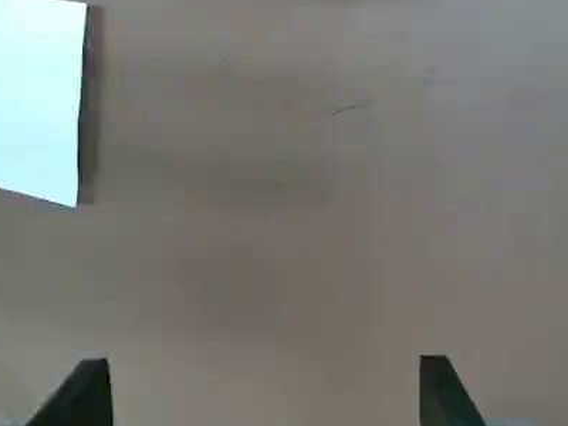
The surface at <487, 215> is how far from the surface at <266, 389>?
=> 0.297 metres
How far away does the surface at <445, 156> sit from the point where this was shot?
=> 0.507 metres
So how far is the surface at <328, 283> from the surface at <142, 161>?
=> 0.227 metres
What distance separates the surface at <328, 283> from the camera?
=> 0.565 metres
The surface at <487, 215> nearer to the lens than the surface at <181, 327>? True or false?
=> True
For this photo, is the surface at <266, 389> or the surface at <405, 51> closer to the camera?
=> The surface at <405, 51>
